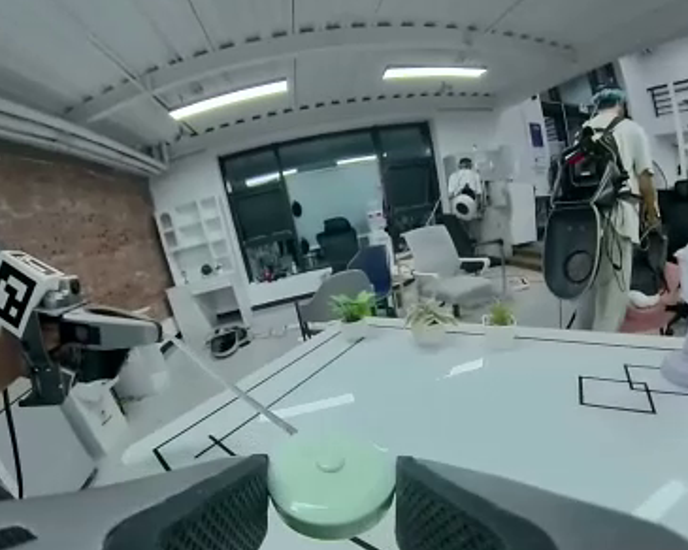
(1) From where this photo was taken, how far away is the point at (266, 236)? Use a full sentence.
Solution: From where the picture was taken, the point at (266, 236) is about 14.9 ft away.
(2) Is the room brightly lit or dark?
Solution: brightly lit
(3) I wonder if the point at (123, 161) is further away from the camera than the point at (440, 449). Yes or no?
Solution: Yes.
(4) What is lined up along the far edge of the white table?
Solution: three small potted plants
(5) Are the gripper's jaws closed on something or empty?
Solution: closed on something
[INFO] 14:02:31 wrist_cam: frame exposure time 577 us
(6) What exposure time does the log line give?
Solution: 577 us
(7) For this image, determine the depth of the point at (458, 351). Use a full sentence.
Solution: The camera is separated from the point at (458, 351) by 1.5 ft.
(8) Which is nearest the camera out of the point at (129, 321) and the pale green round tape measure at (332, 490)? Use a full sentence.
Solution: For the point at (129, 321) versus the pale green round tape measure at (332, 490), closer to the camera is the pale green round tape measure at (332, 490).
